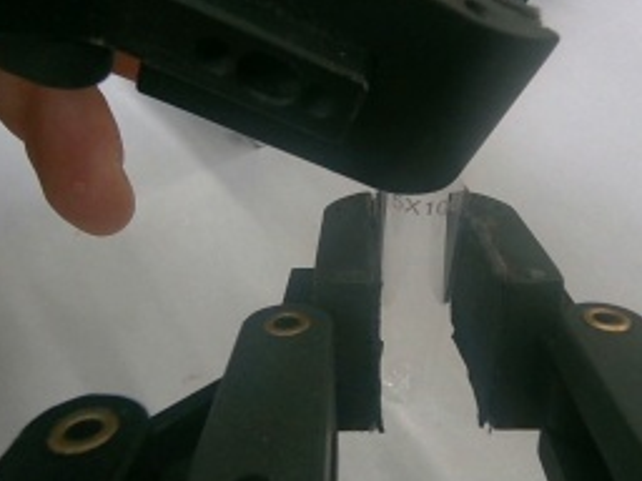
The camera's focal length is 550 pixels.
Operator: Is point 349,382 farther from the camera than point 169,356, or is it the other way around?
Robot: Point 169,356.
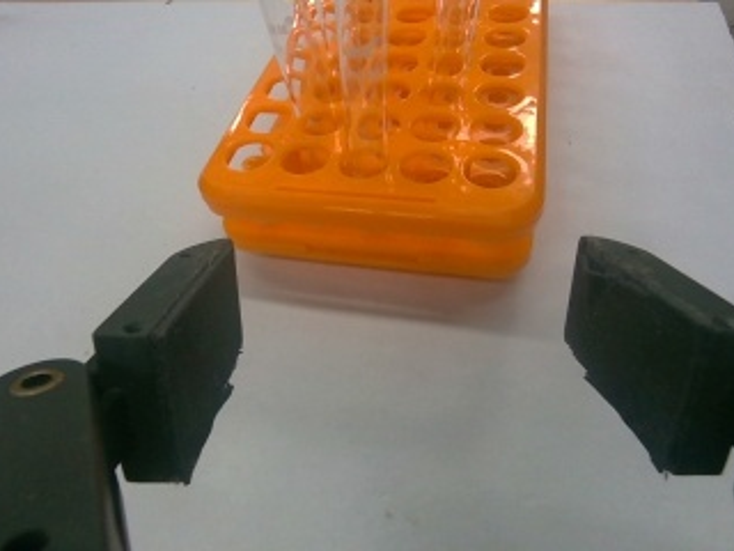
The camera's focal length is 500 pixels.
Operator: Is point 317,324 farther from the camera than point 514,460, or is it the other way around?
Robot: Point 317,324.
